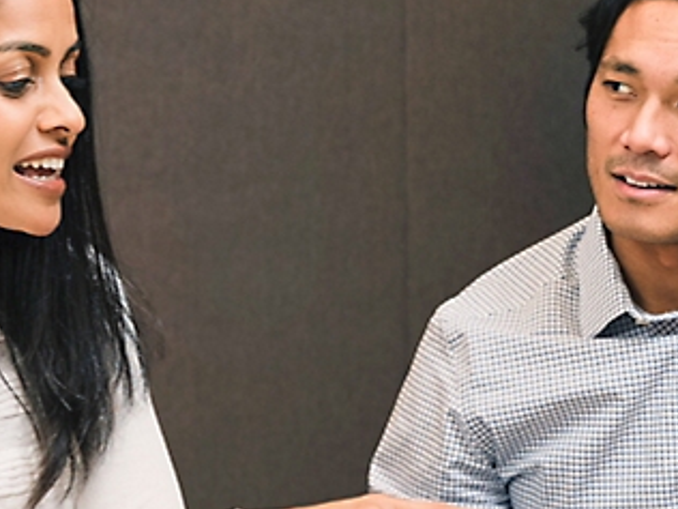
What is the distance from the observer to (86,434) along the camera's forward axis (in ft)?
6.61

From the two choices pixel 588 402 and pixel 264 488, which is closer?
pixel 588 402

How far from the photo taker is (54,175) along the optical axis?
6.63ft

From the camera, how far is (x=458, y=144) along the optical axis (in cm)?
380

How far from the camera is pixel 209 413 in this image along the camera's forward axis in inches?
142

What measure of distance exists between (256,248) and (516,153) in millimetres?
533

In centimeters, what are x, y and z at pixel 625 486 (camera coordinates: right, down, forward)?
(32, 26, 234)

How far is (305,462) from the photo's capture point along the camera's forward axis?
12.1 ft

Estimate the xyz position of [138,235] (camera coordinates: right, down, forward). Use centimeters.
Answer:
(-35, -3, 355)

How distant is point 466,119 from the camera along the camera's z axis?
12.5 ft

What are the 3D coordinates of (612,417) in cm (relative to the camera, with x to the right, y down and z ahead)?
(31, 19, 236)

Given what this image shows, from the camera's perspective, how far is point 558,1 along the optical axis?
3.83 m

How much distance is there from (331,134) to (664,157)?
52.8 inches

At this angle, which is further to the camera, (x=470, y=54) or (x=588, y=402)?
(x=470, y=54)

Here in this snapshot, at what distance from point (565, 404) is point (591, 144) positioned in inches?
13.2

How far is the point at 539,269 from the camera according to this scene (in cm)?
252

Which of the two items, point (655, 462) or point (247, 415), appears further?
point (247, 415)

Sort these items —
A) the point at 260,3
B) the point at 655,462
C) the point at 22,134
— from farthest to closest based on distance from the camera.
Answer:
the point at 260,3 → the point at 655,462 → the point at 22,134

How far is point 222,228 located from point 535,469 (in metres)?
1.36

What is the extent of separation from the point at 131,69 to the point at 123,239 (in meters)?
0.29

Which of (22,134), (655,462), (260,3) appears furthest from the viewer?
(260,3)

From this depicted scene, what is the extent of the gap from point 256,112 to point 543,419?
1.40m

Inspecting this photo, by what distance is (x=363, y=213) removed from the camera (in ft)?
12.3
